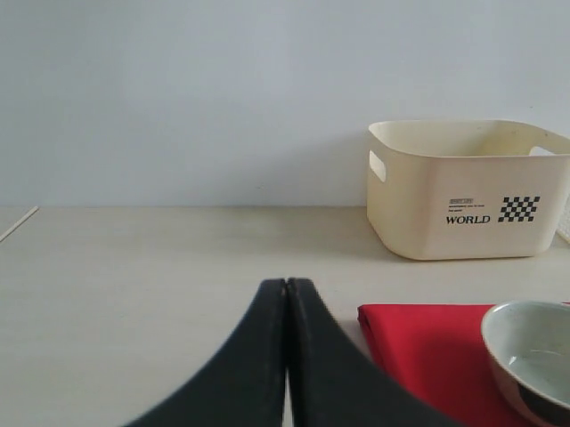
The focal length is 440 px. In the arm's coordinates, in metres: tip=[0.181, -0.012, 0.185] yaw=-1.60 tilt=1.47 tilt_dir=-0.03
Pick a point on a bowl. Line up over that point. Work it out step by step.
Bowl: at (529, 356)
Where the gripper would land: below the picture
Gap right in the picture ~ 0.192 m
Gap up in the picture ~ 0.159 m
Picture right, in the arm's axes = (cos(yaw), sin(yaw)) = (cos(-1.60), sin(-1.60)) = (-0.029, -1.000)
Picture up, in the arm's axes = (-sin(yaw), cos(yaw)) = (1.000, -0.029)
Move = gap right * picture right + gap up * picture up = 0.192 * (-0.029, -1.000) + 0.159 * (1.000, -0.029) = (0.153, -0.197) m
Goal = tip + move = (0.181, -0.012) + (0.153, -0.197) = (0.334, -0.209) m
Distance to move = sqrt(0.153**2 + (-0.197)**2) = 0.249 m
Lined up to begin with (within 0.02 m)? 0.249 >= 0.02, so no
